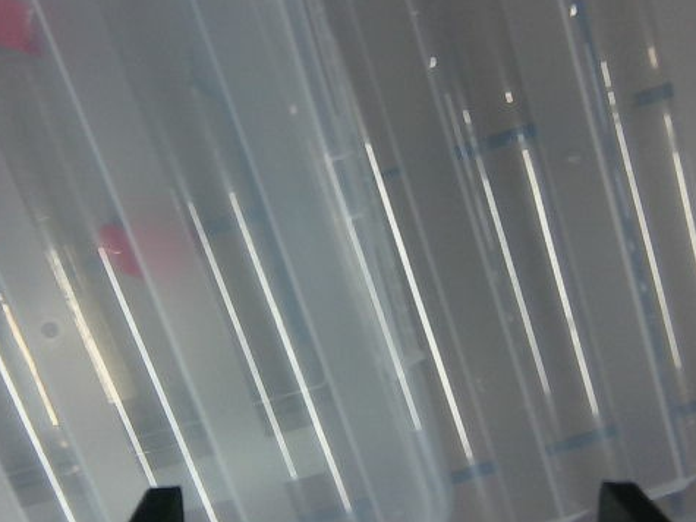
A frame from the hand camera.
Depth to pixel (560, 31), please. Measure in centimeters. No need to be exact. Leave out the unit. 28
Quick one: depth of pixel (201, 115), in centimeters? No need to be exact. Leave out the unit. 29
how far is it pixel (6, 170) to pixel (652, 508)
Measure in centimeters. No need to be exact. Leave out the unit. 27
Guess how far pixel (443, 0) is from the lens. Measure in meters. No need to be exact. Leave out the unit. 0.28
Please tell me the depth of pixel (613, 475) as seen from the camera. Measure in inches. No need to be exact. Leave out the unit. 13
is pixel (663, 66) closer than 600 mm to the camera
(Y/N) Y.
